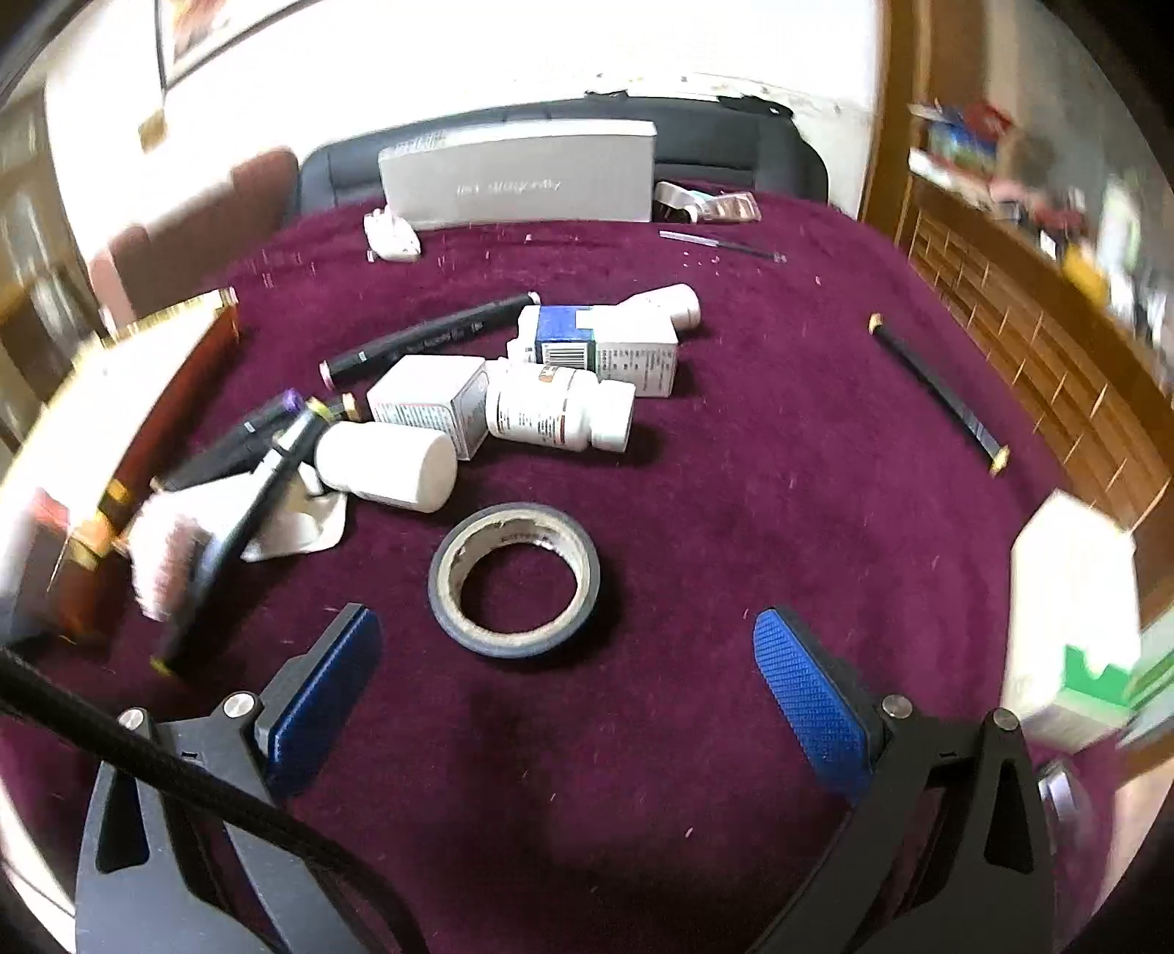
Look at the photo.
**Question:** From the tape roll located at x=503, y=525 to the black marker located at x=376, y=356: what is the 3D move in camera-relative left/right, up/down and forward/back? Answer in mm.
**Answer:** 92 mm left; 93 mm up; 85 mm forward

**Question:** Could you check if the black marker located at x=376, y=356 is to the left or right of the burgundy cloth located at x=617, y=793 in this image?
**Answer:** left

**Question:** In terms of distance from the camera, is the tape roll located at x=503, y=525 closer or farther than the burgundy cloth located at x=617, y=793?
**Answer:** farther

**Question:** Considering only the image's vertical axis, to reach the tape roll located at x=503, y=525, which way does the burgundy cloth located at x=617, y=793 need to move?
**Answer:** up

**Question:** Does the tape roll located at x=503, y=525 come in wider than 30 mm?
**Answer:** yes

